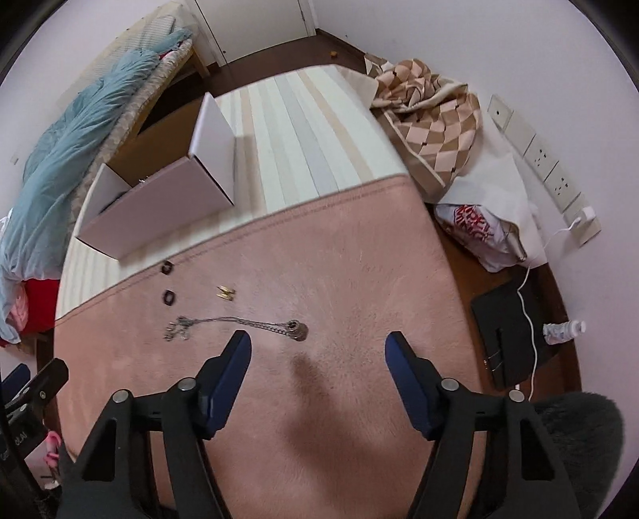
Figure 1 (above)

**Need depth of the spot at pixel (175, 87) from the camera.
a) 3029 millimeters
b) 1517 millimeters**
b)

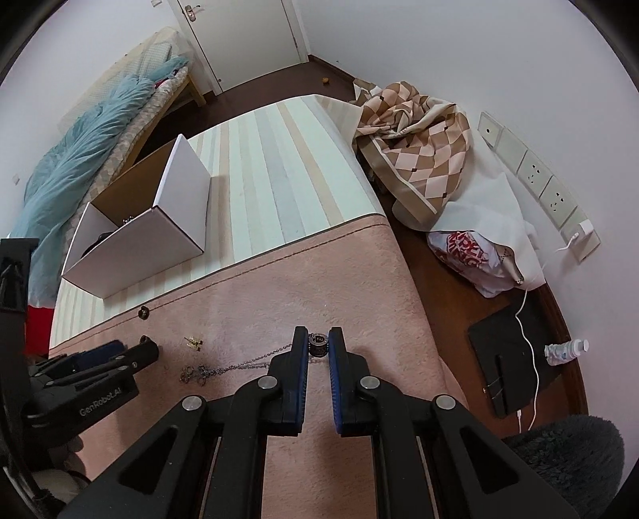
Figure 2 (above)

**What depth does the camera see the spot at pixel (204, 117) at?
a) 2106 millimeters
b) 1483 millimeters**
b)

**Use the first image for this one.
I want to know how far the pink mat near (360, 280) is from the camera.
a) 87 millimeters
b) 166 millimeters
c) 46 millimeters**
b)

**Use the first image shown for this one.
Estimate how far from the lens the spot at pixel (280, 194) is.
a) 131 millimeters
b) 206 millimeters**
b)

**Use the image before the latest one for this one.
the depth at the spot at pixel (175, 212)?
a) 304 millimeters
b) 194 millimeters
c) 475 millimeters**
b)

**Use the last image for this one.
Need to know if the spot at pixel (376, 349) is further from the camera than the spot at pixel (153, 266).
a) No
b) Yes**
a)

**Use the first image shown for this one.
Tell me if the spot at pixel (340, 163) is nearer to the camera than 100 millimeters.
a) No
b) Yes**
a)

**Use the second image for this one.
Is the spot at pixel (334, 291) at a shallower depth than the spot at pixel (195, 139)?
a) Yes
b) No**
a)

